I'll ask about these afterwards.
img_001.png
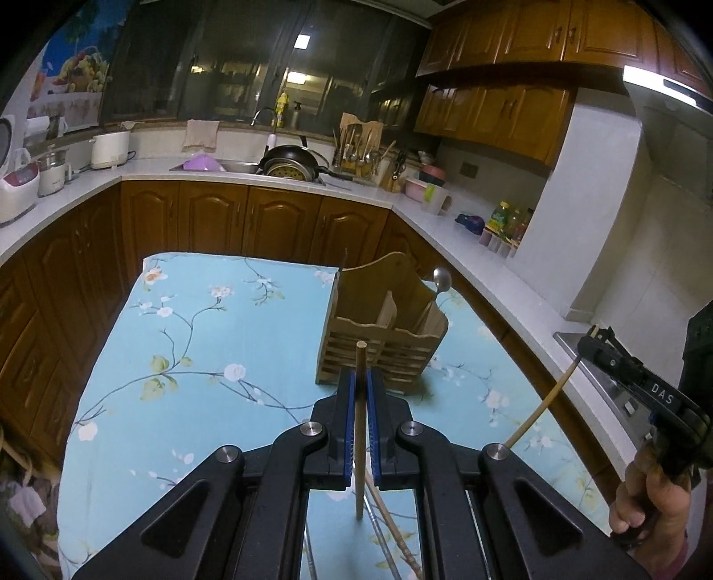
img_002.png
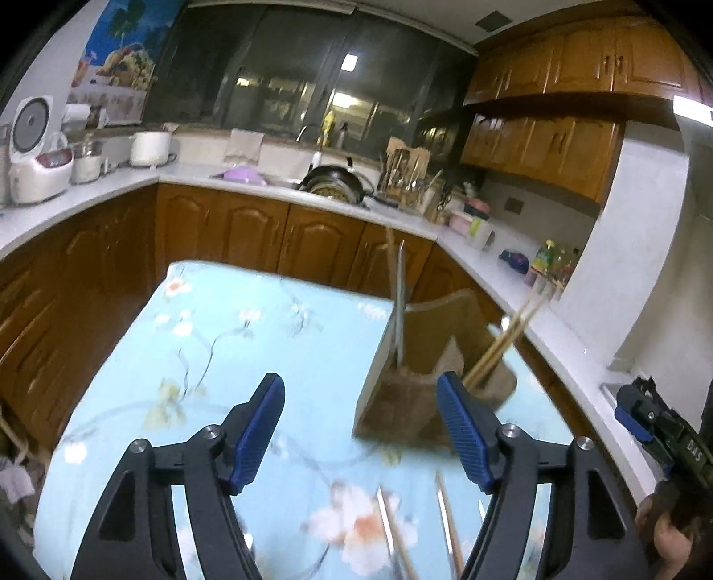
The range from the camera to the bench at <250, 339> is 34.4cm.
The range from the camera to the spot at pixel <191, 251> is 114.3cm.
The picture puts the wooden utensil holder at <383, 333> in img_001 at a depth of 32.5cm.
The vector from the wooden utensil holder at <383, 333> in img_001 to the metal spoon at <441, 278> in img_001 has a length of 11.8cm.
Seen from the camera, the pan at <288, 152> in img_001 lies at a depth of 117.7cm.
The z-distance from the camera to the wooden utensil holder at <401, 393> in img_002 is 23.0cm.
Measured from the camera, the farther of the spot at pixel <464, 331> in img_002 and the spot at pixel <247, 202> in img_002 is the spot at pixel <247, 202> in img_002.
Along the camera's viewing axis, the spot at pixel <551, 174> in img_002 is 86.8cm out.
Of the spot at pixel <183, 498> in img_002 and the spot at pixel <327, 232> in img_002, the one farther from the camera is the spot at pixel <327, 232> in img_002.
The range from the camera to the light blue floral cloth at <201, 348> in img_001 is 34.8cm.
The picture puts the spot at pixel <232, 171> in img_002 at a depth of 116.0cm.
